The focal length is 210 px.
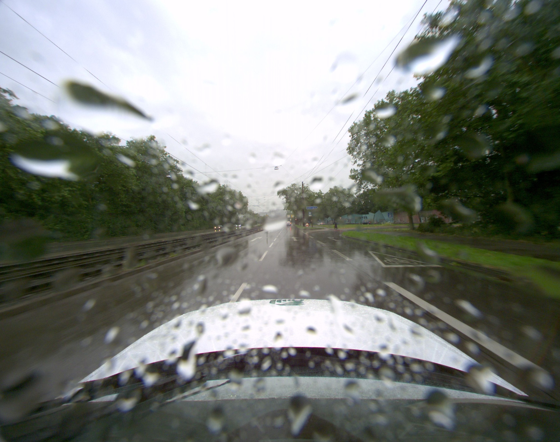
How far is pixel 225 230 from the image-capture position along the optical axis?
40.8 m

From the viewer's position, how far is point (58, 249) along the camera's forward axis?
2362cm

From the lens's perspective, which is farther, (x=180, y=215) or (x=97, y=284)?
(x=180, y=215)

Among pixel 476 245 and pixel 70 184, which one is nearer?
pixel 476 245

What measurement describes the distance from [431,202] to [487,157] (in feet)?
26.9

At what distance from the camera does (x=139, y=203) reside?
36.1m

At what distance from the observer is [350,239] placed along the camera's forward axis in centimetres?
1995

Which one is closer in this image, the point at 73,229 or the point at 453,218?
the point at 453,218

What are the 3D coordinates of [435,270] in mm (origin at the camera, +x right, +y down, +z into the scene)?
(4737, 1556, 6566)

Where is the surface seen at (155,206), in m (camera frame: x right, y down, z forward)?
(-24.75, -2.64, 40.47)

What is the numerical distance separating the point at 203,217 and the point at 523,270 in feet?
229

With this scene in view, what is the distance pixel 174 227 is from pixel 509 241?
5281 centimetres

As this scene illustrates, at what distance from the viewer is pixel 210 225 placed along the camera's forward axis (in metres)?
72.1

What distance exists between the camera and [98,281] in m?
5.21

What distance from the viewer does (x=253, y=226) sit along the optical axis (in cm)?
7864

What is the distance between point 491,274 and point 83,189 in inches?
1564

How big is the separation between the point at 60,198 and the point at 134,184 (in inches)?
341

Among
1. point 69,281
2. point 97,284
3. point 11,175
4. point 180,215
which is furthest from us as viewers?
point 180,215

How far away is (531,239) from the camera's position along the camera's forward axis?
1159 cm

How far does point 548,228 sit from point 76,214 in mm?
42422

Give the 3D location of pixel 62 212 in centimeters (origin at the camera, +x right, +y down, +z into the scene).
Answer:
(-2563, -86, 2421)

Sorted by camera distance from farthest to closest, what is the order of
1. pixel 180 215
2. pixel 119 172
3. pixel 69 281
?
1. pixel 180 215
2. pixel 119 172
3. pixel 69 281

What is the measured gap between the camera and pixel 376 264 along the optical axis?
7.49 m
